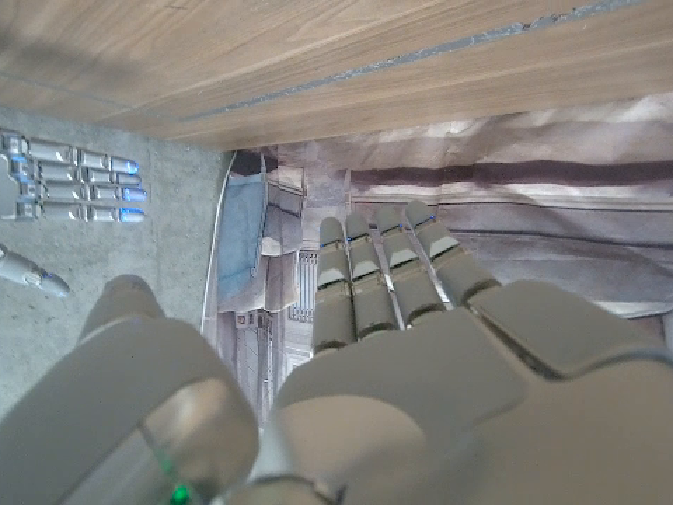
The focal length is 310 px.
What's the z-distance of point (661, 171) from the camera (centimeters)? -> About 42.9 cm from the camera.
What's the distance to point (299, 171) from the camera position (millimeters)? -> That's 839 mm.
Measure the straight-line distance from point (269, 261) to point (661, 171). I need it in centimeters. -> Roughly 83.8 cm.
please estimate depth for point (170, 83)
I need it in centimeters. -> It's about 48.4 cm away.
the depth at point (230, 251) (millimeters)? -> 977 mm or so.
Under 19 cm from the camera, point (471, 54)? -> no
